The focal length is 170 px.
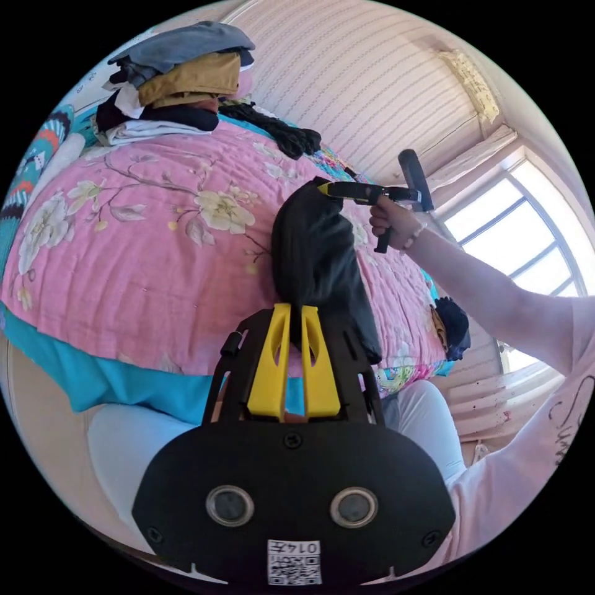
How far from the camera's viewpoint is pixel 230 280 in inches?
8.07

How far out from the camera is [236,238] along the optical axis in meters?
0.231

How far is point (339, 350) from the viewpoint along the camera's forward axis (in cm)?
8.5

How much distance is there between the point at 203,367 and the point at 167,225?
7.20 inches

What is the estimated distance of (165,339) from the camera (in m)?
0.139

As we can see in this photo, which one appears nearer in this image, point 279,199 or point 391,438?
point 391,438

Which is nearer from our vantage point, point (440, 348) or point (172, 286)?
point (172, 286)

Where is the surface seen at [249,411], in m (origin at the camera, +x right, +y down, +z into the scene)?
(-0.020, 0.043, 0.060)

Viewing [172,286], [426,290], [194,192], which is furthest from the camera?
[426,290]

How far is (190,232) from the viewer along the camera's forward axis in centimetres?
18.9

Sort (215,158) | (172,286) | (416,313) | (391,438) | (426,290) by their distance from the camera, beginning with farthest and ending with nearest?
(426,290) > (416,313) > (215,158) > (172,286) > (391,438)

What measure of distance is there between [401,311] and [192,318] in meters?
0.528

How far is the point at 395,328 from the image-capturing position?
408 millimetres

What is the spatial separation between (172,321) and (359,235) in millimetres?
569

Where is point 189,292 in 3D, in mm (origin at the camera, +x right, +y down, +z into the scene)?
(-119, -13, 168)

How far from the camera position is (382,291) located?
0.447 meters

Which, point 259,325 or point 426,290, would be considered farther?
point 426,290

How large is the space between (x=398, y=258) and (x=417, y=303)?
9.28 inches

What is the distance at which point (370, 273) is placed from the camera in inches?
17.69

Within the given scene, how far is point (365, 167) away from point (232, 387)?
239.9 cm

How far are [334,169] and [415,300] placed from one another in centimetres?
89.8

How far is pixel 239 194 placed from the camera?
26.6 centimetres

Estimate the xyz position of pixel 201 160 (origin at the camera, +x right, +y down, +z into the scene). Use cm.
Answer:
(-19.5, -28.6, 24.5)
